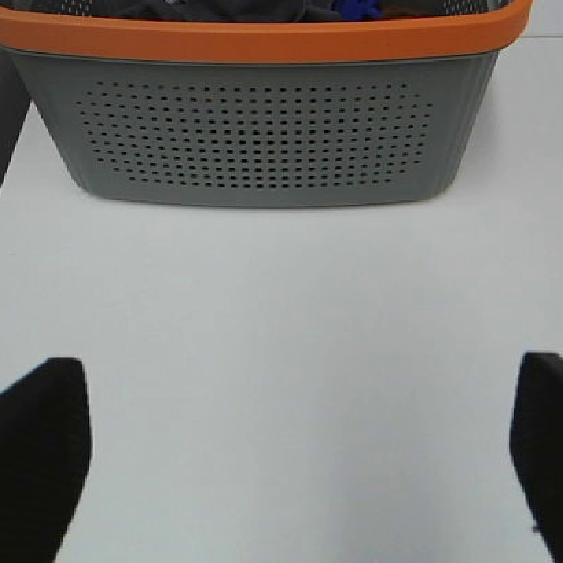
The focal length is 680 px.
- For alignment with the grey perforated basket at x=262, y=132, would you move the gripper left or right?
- Left
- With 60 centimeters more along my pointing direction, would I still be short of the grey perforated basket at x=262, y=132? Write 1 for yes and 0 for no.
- 0
